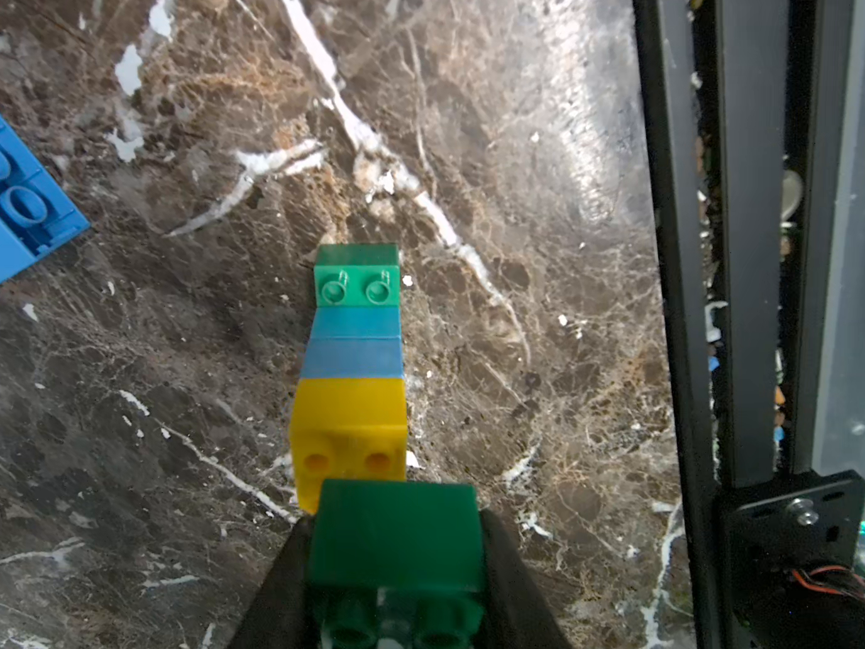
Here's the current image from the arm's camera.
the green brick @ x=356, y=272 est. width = 3 centimeters
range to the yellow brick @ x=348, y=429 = 12 centimeters
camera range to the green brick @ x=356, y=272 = 15 centimeters
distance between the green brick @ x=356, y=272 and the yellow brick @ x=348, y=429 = 6 centimeters
